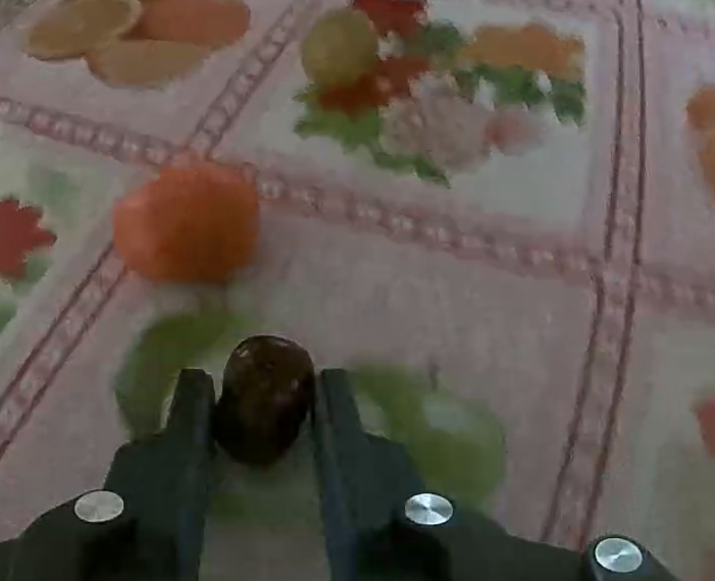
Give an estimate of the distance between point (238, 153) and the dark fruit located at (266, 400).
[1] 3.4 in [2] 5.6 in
[1] 3.4 in
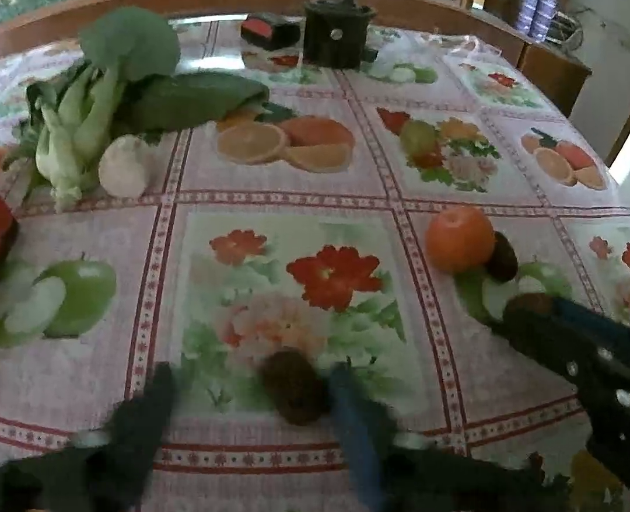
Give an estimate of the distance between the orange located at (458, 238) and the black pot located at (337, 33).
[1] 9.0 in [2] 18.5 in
[1] 9.0 in
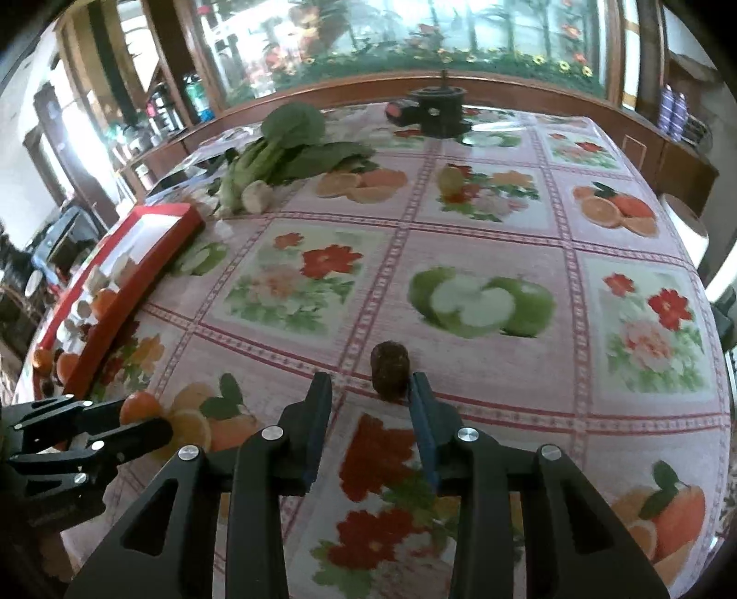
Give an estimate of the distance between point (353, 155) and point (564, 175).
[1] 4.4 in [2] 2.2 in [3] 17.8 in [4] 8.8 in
[4] 8.8 in
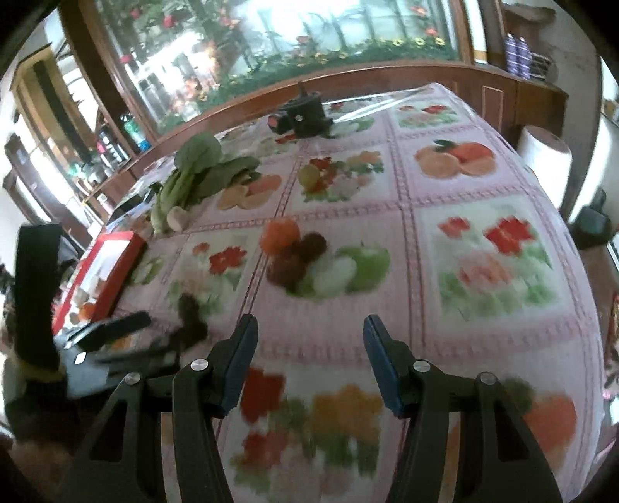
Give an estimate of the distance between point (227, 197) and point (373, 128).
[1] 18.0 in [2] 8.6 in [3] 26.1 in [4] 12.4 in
[2] 8.6 in
